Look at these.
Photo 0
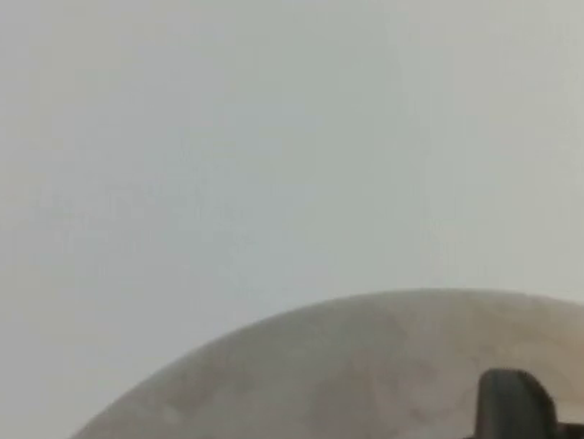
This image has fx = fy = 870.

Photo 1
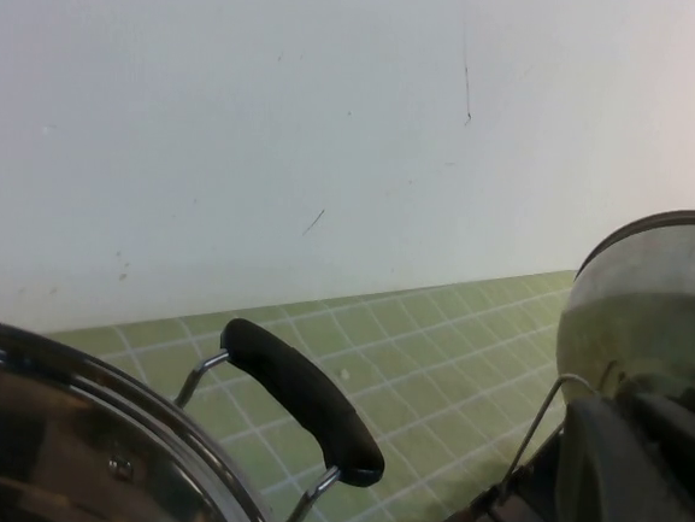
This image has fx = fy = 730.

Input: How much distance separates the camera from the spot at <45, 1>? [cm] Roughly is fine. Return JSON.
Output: {"result_cm": 35}
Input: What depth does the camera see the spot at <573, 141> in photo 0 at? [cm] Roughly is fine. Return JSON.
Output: {"result_cm": 45}
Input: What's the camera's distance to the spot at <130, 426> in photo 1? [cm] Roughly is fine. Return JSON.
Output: {"result_cm": 28}
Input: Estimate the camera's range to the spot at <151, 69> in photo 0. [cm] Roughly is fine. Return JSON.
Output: {"result_cm": 36}
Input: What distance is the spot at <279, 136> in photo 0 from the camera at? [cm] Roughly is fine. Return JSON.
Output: {"result_cm": 39}
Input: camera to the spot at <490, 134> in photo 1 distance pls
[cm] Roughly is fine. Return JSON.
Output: {"result_cm": 65}
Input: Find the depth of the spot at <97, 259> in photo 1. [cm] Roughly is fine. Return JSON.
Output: {"result_cm": 46}
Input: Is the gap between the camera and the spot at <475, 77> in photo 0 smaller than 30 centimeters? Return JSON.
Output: {"result": false}
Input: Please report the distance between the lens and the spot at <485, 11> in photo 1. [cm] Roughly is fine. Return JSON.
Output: {"result_cm": 55}
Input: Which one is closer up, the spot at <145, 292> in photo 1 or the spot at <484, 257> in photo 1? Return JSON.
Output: {"result": "spot at <145, 292> in photo 1"}
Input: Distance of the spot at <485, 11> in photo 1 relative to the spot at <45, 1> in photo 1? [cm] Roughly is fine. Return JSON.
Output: {"result_cm": 32}
